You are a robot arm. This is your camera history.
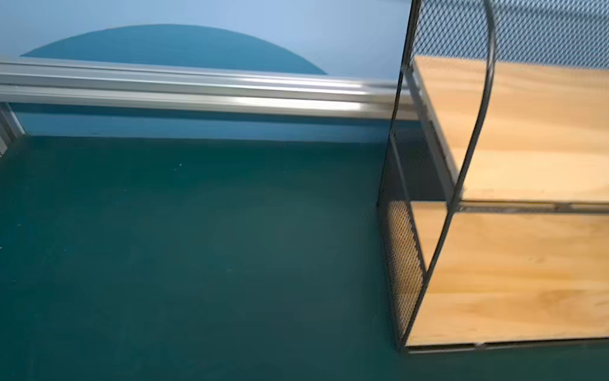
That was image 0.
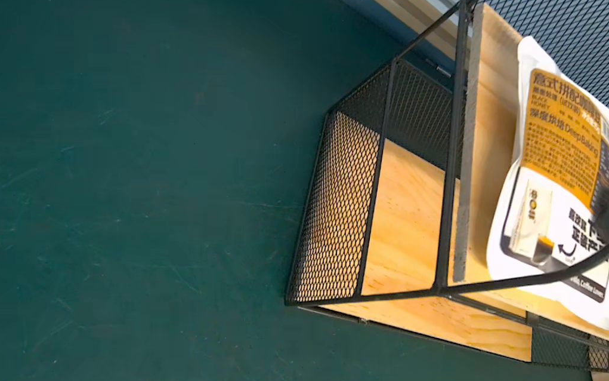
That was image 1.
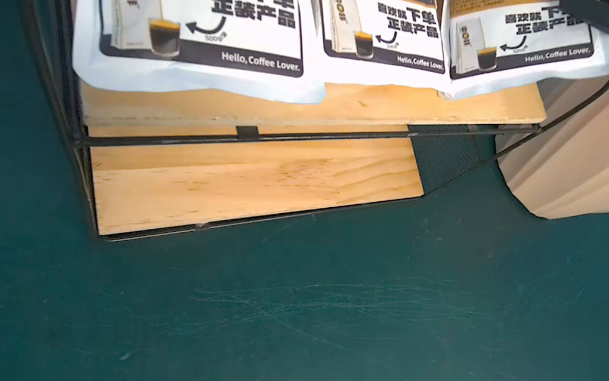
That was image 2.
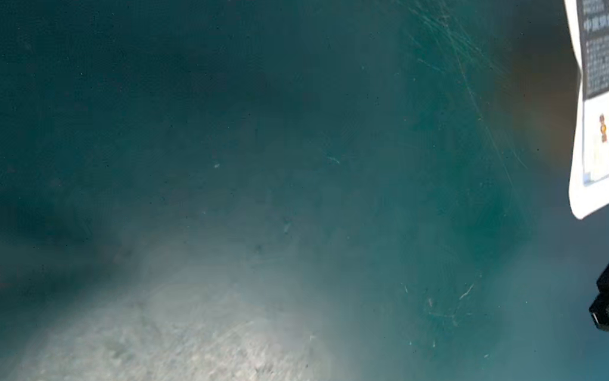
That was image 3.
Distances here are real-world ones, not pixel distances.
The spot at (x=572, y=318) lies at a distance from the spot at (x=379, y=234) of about nine inches.
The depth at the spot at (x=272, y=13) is five inches.
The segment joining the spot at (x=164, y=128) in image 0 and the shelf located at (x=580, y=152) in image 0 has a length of seventeen inches.
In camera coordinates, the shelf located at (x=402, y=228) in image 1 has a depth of thirteen inches.
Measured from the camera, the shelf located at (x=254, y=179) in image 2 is thirteen inches away.
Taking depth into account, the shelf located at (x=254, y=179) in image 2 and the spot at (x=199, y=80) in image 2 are seven inches apart.
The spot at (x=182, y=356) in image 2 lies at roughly twelve inches from the camera.
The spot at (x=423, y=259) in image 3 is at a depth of eight inches.
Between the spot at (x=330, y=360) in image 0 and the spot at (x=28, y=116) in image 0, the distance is sixteen inches.
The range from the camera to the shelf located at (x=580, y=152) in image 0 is eight inches.
